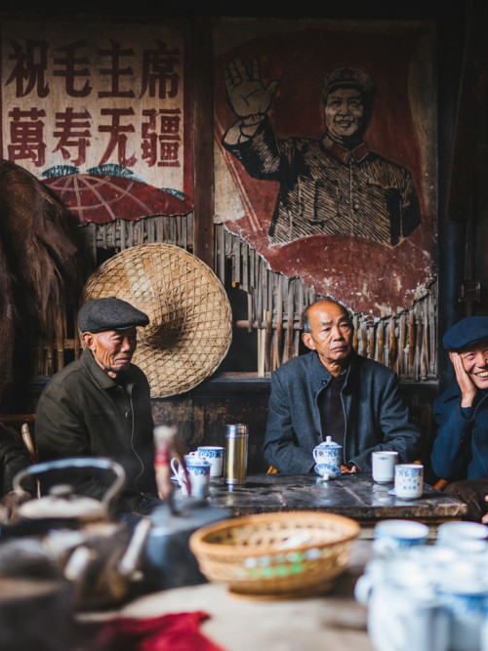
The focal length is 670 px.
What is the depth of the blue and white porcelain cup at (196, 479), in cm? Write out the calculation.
Edges: (193, 455), (200, 499)
Physical size ≈ 18.3 cm
Apparent size = √((200 - 193)² + (499 - 455)²) = 45 px
Depth = focal length × physical size / apparent size = 670 × 18.3 / 45 = 272.5 cm
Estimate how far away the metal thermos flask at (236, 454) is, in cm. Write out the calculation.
Edges: (237, 423), (236, 485)
Physical size ≈ 28.1 cm
Apparent size = √((237 - 236)² + (485 - 423)²) = 62 px
Depth = focal length × physical size / apparent size = 670 × 28.1 / 62 = 303.7 cm
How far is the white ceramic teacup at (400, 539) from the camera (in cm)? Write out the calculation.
Edges: (374, 537), (428, 537)
Physical size ≈ 13.4 cm
Apparent size = 428 - 374 = 54 px
Depth = focal length × physical size / apparent size = 670 × 13.4 / 54 = 166.3 cm
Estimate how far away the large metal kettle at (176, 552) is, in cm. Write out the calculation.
Edges: (187, 497), (187, 585)
Physical size ≈ 22.6 cm
Apparent size = 585 - 497 = 88 px
Depth = focal length × physical size / apparent size = 670 × 22.6 / 88 = 172.1 cm
